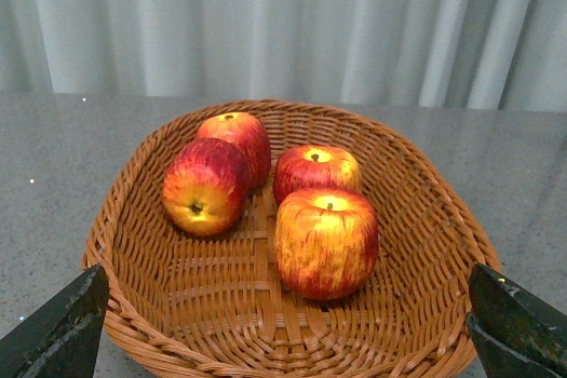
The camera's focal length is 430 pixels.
[INFO] the apple basket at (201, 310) depth (cm): 28
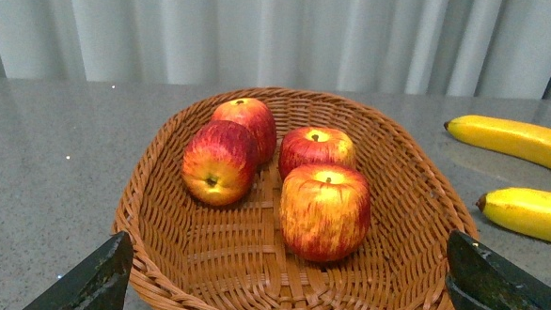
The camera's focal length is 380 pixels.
[INFO] the apple basket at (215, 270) depth (cm): 28
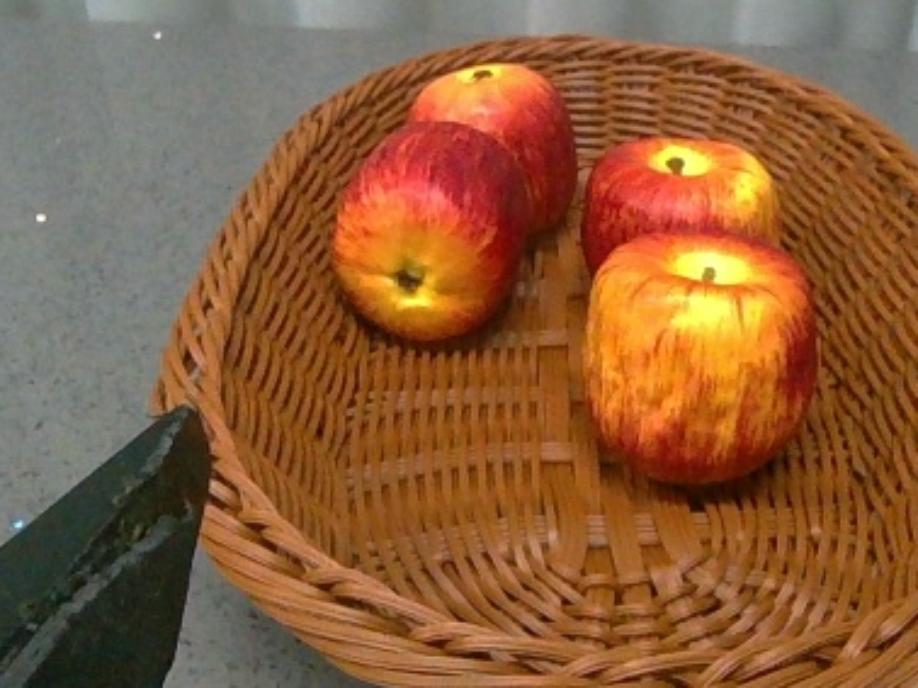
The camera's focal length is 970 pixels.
[INFO] the apple basket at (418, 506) depth (cm): 28
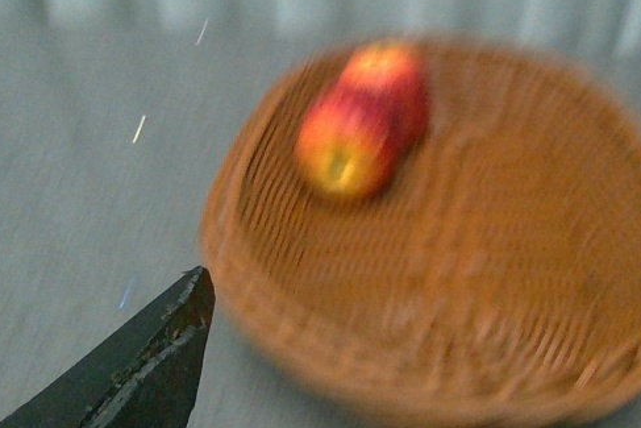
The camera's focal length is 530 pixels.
[INFO] the apple basket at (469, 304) depth (cm): 27
